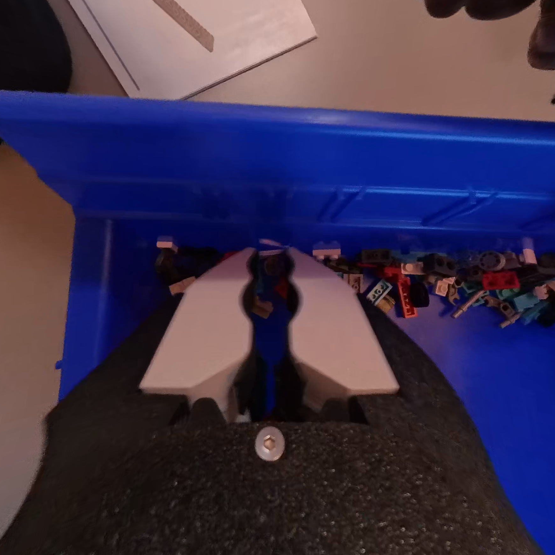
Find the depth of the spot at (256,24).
15.2 cm
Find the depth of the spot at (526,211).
9.6 cm
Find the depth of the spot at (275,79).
15.7 cm
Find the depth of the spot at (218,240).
12.5 cm
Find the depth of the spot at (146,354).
7.2 cm
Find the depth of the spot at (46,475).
4.9 cm
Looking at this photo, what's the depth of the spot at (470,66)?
19.1 cm
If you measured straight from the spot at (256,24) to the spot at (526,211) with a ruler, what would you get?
17.8 cm
